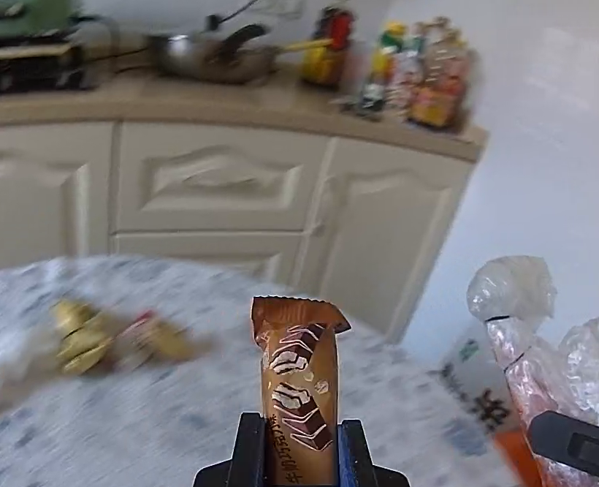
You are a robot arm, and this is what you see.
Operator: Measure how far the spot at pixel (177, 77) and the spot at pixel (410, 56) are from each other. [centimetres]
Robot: About 53.3 cm, straight-line.
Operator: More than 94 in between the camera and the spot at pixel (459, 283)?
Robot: No
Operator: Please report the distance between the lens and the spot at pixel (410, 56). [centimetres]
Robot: Estimated at 101.0 cm.
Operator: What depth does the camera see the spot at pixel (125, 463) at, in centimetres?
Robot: That's 24.8 cm.
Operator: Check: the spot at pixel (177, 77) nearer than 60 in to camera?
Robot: Yes
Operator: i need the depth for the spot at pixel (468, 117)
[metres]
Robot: I'd say 1.094 m.
